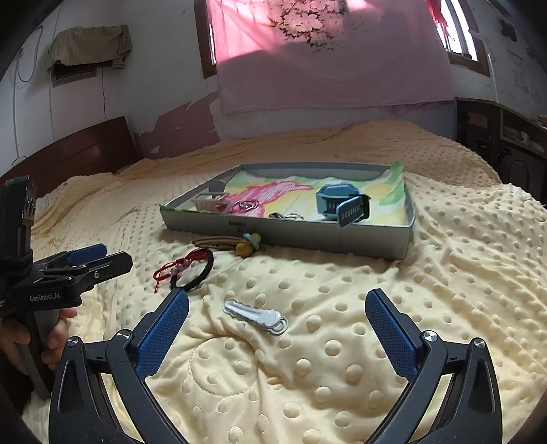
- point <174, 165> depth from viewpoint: 112cm
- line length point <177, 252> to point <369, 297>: 22cm
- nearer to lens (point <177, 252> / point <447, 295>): Point <447, 295>
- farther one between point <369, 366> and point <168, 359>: Point <168, 359>
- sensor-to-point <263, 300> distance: 15cm
